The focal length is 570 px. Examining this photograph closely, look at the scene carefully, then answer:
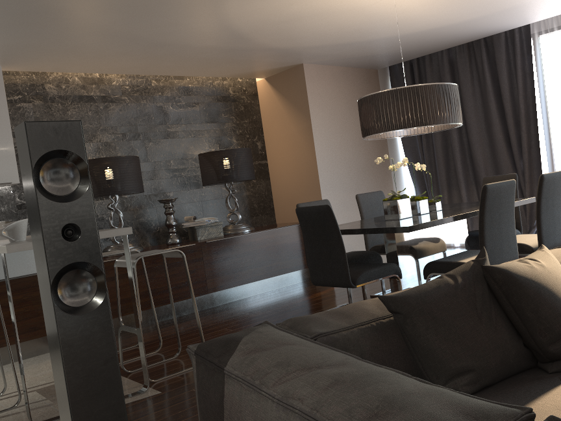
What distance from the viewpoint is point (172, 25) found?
466 cm

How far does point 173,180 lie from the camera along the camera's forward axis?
660 cm

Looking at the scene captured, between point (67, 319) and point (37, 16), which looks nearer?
point (67, 319)

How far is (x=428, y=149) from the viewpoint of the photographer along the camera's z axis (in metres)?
7.20

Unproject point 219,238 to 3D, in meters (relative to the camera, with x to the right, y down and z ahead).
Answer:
(-0.63, 0.29, 6.16)

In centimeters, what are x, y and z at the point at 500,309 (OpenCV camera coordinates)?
(71, 32, 177)

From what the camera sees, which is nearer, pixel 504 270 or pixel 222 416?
pixel 222 416

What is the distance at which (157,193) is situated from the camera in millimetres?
6492

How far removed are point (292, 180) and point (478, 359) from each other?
17.8ft

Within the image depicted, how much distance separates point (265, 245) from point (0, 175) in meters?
2.58

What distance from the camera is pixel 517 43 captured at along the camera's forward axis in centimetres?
610

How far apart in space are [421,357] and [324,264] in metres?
2.18

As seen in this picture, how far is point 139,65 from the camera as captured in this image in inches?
230

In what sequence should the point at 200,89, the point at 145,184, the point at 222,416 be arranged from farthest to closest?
the point at 200,89
the point at 145,184
the point at 222,416

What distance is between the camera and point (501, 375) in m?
1.65

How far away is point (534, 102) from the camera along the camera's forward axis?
6125mm

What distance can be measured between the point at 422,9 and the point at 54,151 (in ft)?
14.6

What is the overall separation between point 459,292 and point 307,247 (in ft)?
7.40

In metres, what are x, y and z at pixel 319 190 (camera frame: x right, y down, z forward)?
(0.45, -0.24, 6.60)

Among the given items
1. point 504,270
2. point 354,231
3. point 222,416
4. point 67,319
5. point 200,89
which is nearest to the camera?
point 67,319

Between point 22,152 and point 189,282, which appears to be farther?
point 189,282

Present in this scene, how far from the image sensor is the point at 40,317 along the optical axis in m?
5.10

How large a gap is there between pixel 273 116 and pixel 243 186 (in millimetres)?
931
